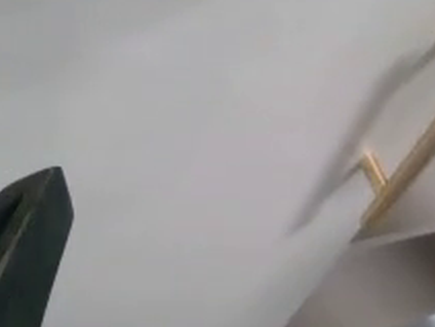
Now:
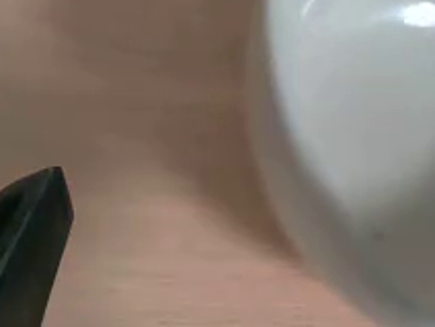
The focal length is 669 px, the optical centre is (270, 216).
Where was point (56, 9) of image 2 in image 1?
out of view
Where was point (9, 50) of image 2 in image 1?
out of view
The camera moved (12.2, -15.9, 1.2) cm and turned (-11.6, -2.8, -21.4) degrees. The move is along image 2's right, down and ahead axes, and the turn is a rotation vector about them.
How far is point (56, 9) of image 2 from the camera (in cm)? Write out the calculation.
In image 1: out of view, so can't triangulate
Estimated depth ≈ 14.1 cm
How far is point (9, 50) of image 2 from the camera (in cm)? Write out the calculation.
In image 1: out of view, so can't triangulate
Estimated depth ≈ 13.5 cm
